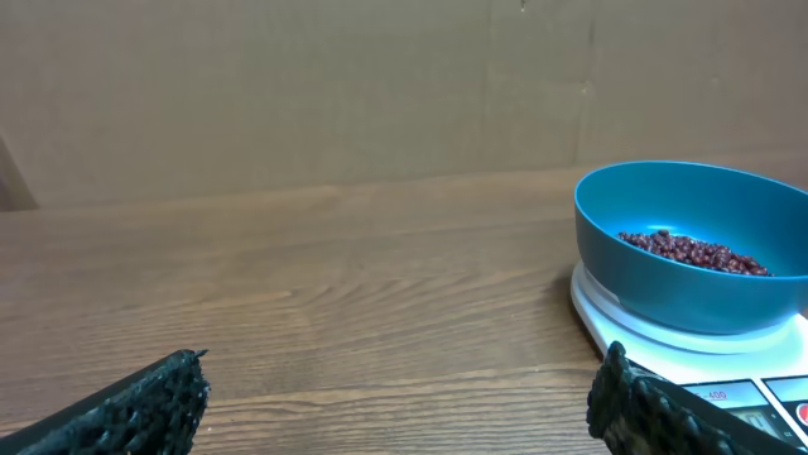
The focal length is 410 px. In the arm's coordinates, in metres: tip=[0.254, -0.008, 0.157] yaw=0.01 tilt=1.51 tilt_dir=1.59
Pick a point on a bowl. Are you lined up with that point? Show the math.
Bowl: at (695, 253)
Spot straight below the gripper: below the image
Offset right in the image ≈ 0.223 m
Offset up in the image ≈ 0.205 m
Image right, in the arm's axes = (cos(yaw), sin(yaw)) = (cos(0.01), sin(0.01)) = (1.000, 0.010)
Image up, in the arm's axes = (-sin(yaw), cos(yaw)) = (-0.010, 1.000)
Move = offset right * image right + offset up * image up = 0.223 * (1.000, 0.010) + 0.205 * (-0.010, 1.000) = (0.221, 0.207) m
Target = tip + move = (0.254, -0.008) + (0.221, 0.207) = (0.475, 0.199) m
Distance to move = sqrt(0.221^2 + 0.207^2) = 0.303 m
Lined up (within 0.02 m)? 0.303 >= 0.02, so no
